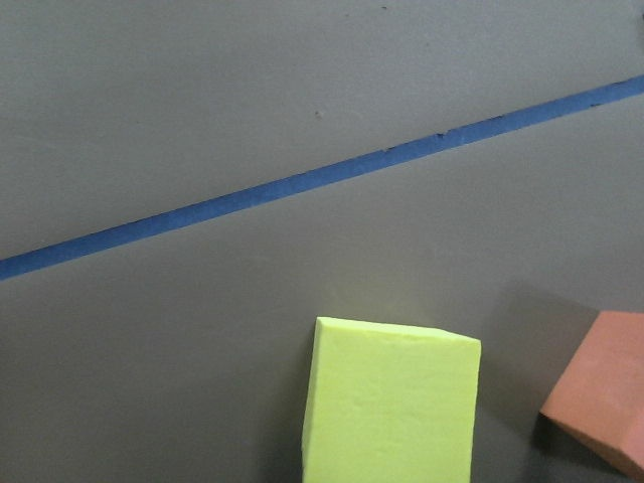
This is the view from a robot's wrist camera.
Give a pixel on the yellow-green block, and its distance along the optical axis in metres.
[391, 409], 0.175 meters
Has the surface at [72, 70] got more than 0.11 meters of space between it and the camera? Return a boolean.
true
